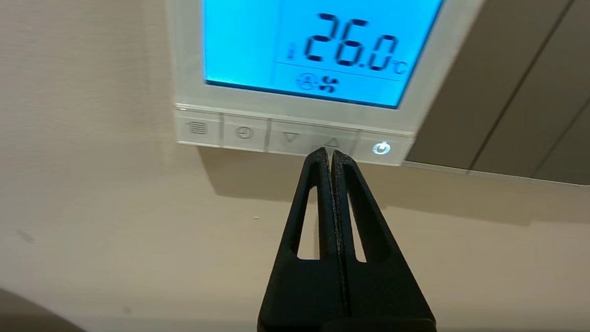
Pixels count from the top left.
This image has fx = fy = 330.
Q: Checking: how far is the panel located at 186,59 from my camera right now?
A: 9.9 cm
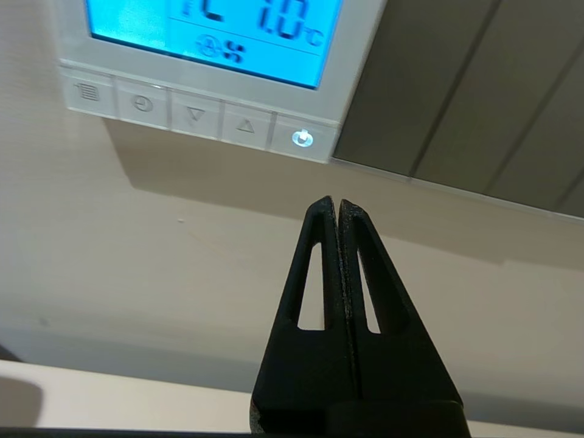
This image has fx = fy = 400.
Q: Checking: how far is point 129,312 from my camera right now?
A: 24.1 cm
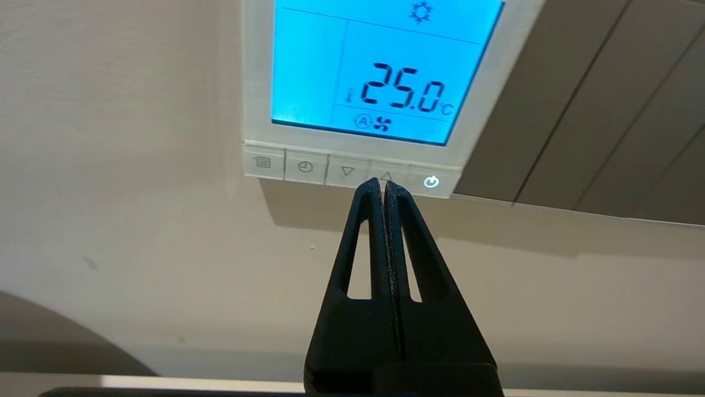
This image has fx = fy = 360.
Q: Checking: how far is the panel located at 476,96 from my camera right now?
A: 12.1 cm
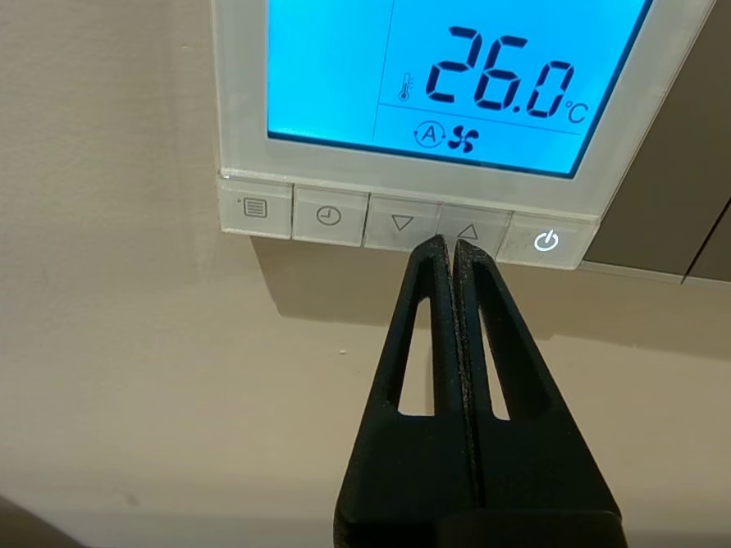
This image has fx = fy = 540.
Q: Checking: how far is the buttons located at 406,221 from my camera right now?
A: 11.8 cm
